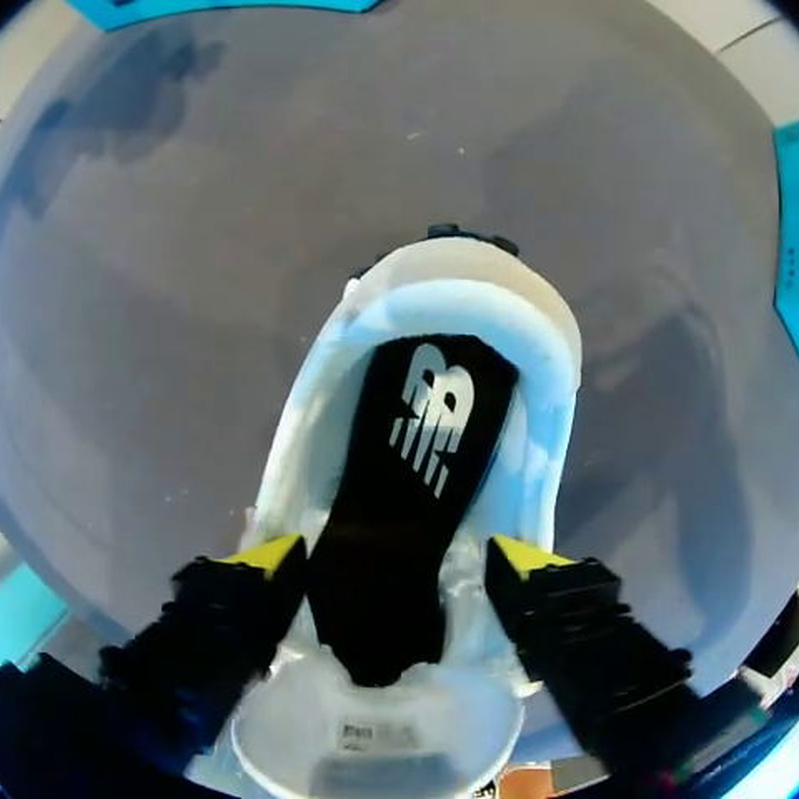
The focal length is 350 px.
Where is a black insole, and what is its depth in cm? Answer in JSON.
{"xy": [435, 398], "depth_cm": 13.6}
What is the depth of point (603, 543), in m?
0.20
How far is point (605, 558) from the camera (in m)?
0.20
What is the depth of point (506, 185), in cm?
15.5
